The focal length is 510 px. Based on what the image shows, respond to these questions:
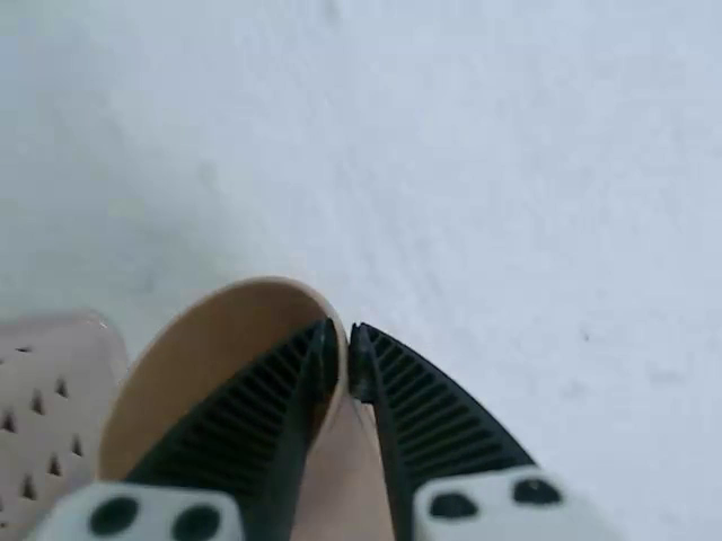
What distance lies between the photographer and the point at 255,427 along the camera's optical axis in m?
0.097

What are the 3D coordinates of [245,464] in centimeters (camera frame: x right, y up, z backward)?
(-1.9, -3.5, -8.9)

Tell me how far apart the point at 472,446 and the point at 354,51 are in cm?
19.9

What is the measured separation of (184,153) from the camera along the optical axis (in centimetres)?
25.3

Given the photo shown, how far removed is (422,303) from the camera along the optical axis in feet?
0.848

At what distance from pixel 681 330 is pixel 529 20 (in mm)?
165

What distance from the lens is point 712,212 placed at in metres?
0.240

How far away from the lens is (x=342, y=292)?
26.0cm

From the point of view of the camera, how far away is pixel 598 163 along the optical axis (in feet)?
0.787

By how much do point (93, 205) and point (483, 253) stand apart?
19.8cm

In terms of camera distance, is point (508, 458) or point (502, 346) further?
point (502, 346)

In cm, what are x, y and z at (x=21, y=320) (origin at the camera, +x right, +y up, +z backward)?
(-17.4, -3.0, -26.9)

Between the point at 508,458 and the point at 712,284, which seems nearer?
the point at 508,458

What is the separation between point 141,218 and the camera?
26.0cm

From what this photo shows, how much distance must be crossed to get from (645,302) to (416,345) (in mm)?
112

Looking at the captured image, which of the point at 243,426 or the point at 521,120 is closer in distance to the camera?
the point at 243,426

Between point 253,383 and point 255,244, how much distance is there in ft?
0.514

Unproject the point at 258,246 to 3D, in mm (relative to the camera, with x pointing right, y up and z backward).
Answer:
(-48, 9, -258)

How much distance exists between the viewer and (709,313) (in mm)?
247

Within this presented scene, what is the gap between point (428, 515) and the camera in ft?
0.243

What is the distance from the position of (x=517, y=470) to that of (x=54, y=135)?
10.52 inches
